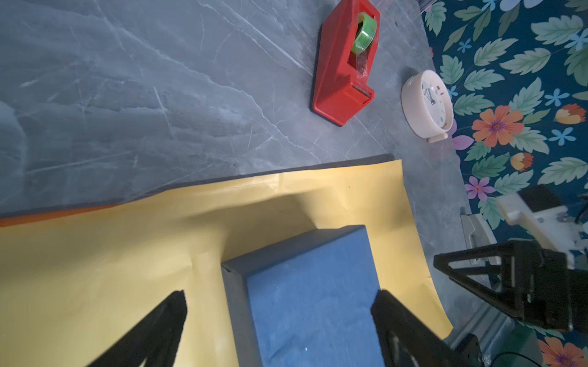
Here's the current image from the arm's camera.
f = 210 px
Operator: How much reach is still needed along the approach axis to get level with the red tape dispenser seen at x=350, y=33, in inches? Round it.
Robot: Approx. 10 in
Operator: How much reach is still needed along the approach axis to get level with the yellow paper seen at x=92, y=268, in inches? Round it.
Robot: Approx. 2 in
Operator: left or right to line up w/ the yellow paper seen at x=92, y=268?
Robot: Left
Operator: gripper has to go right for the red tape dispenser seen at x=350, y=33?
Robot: Yes
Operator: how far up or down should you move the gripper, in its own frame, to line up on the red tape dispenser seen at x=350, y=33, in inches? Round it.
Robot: 5 in up
